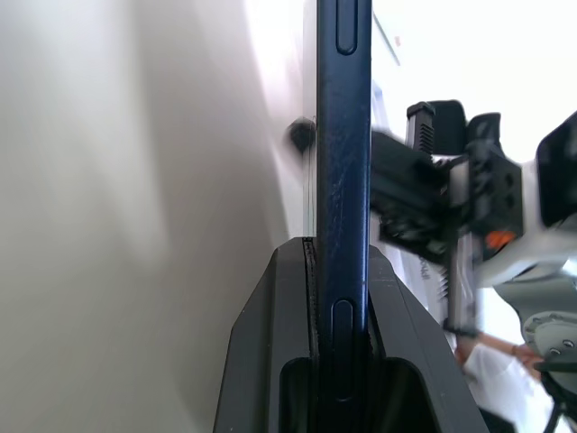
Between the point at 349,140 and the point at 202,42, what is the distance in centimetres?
8.6

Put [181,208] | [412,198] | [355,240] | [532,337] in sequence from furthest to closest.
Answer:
[532,337], [412,198], [181,208], [355,240]

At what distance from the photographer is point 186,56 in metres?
0.113

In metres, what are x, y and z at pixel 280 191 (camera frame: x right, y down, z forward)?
(-0.003, -0.011, 0.145)

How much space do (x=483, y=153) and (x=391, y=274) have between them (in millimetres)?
98

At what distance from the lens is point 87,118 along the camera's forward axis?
0.080 meters

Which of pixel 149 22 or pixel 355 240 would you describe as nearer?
pixel 355 240

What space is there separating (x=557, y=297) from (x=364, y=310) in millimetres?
235

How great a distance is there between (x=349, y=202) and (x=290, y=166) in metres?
0.098

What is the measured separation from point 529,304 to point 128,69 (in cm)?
27.4

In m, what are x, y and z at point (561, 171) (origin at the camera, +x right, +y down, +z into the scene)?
(0.107, -0.018, 0.136)

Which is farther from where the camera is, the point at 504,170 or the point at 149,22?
the point at 504,170

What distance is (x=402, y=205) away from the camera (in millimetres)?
140

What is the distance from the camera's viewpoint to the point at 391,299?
70 millimetres

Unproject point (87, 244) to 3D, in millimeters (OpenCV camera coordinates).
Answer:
(-43, 6, 75)

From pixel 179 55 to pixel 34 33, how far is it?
0.143 ft

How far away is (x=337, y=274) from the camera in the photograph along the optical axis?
0.199 feet

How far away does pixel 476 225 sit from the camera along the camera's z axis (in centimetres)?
13.8

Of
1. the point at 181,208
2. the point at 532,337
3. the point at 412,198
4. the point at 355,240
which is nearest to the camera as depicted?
the point at 355,240

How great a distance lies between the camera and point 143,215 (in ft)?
0.285

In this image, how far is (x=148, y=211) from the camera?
0.289ft

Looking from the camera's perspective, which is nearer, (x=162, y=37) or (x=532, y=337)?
(x=162, y=37)

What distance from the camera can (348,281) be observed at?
0.199 feet
